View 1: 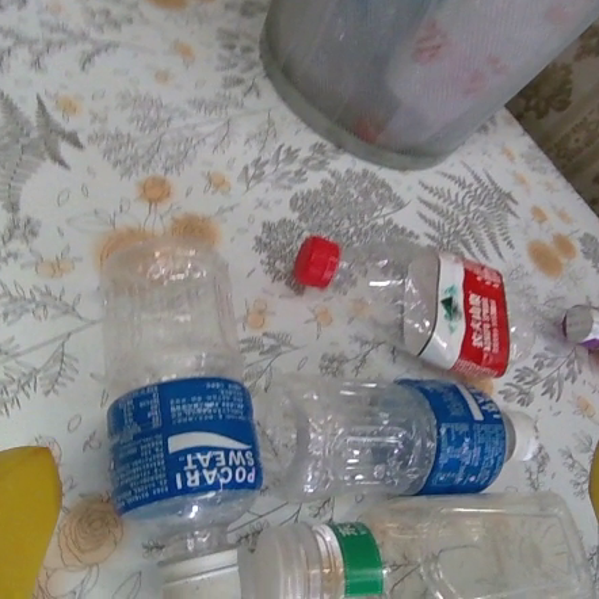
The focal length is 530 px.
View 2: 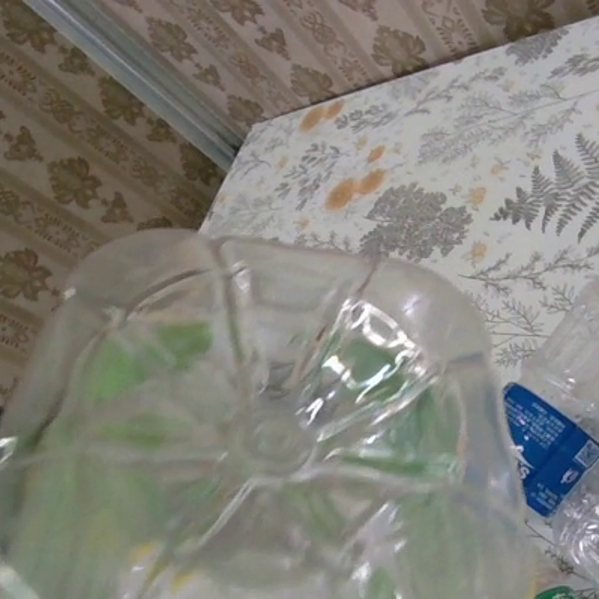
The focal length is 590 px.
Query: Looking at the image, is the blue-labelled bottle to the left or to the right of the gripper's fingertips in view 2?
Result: Right.
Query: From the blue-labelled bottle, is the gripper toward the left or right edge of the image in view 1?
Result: Right.
